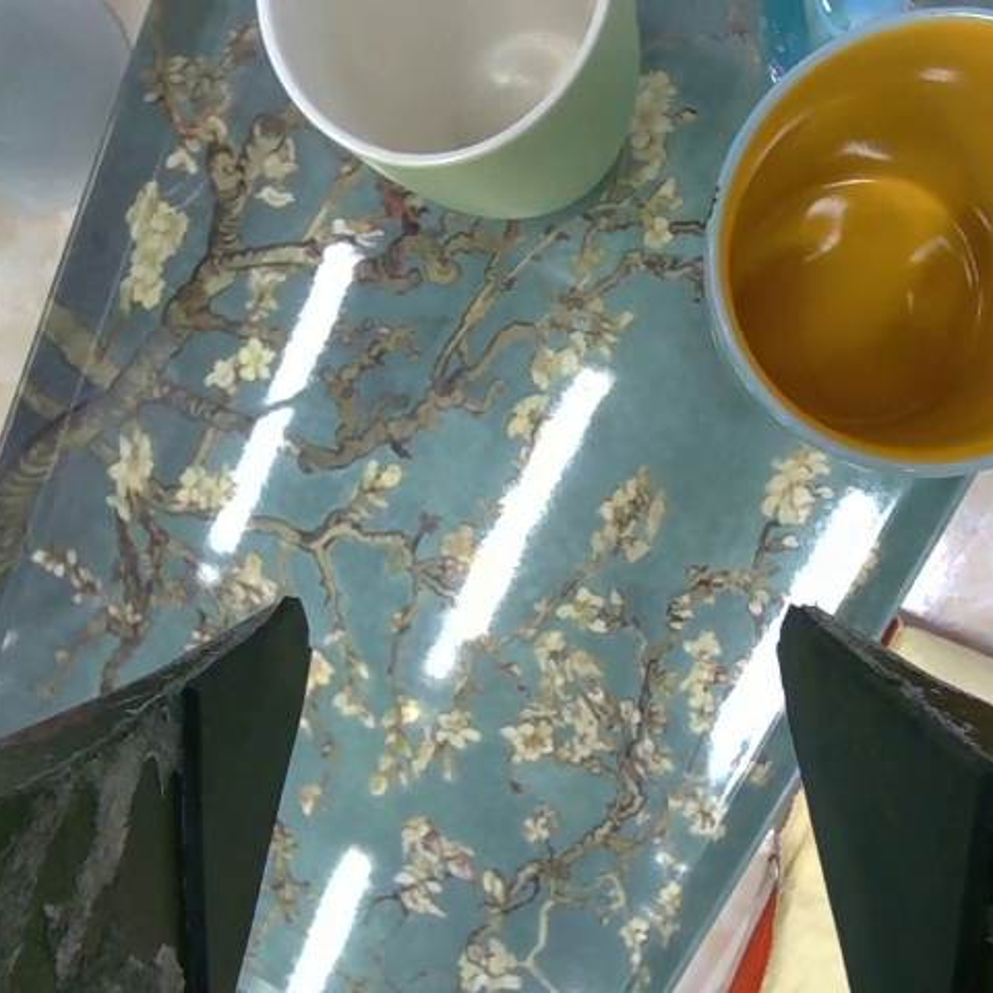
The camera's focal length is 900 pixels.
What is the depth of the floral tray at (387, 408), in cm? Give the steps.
Actual size ≈ 31.1 cm
Edges: (39, 339), (880, 630)
Size in pixels = √((880 − 39)² + (630 − 339)²) = 890 px
Distance = focal length × actual size ÷ size in pixels = 900 × 31.1 ÷ 890 = 31.4 cm
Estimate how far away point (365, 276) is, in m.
0.307
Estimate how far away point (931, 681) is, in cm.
10.9
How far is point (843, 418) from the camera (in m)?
0.273
